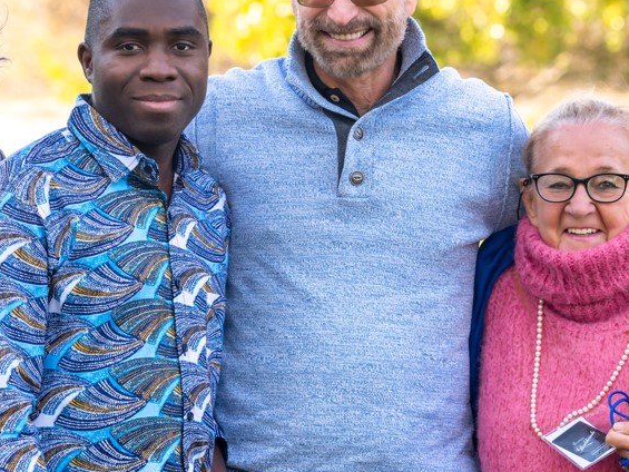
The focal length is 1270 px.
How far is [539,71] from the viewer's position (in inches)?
758

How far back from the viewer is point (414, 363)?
3297 millimetres

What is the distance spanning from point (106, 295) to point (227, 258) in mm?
528

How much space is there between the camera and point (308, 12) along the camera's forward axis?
3.48 meters

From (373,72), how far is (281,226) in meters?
0.52

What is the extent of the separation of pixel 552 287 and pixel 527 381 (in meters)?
0.25

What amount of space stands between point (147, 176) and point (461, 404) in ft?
3.45

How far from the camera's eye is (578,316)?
10.6 ft

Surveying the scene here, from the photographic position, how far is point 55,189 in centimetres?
288

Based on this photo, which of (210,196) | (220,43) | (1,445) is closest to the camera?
(1,445)

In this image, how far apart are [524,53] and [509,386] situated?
12814 millimetres

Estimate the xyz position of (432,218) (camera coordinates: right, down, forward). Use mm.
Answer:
(309, -45, 3379)

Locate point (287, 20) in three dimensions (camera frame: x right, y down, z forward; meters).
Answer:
(-0.20, -1.59, 9.42)

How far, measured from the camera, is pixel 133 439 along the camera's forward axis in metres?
2.88

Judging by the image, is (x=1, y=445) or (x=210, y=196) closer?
(x=1, y=445)

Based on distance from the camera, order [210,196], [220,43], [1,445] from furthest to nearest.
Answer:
[220,43] > [210,196] > [1,445]

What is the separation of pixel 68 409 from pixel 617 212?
142 cm

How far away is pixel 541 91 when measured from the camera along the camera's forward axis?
21.3 m

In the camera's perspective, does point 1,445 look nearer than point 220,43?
Yes

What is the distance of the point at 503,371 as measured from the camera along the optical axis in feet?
10.9

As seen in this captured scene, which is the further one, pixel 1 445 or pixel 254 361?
pixel 254 361

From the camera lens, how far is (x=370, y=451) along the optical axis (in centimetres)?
324

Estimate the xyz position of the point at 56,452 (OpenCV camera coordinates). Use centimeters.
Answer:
(-58, 49, 283)
